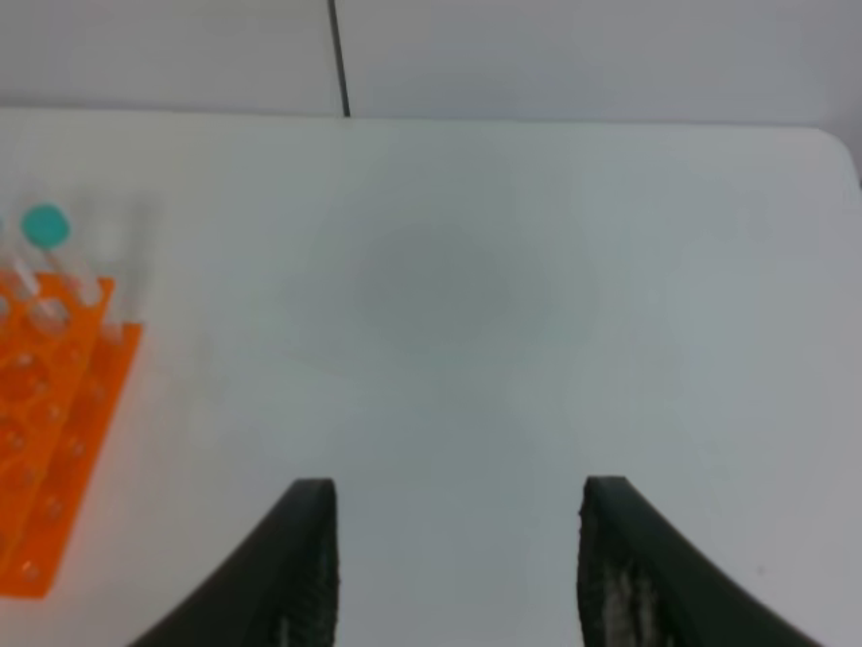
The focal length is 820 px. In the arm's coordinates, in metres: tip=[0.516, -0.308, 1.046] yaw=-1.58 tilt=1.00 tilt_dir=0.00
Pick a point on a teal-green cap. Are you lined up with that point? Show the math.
Teal-green cap: pixel (46, 228)
Going straight down, the gripper lands: below the picture
Offset right in the picture ≈ -0.175 m
Offset up in the picture ≈ 0.211 m
Picture right, in the arm's axes = (cos(yaw), sin(yaw)) = (cos(-1.58), sin(-1.58)) = (-0.009, -1.000)
Picture up, in the arm's axes = (-sin(yaw), cos(yaw)) = (1.000, -0.009)
Move = offset right × picture right + offset up × picture up = -0.175 × (-0.009, -1.000) + 0.211 × (1.000, -0.009) = (0.213, 0.173) m
New position = tip + move = (0.516, -0.308) + (0.213, 0.173) = (0.729, -0.135) m
Length of the move = √(0.213² + 0.173²) = 0.274 m
Lined up (within 0.02 m)? 0.274 ≥ 0.02, so no
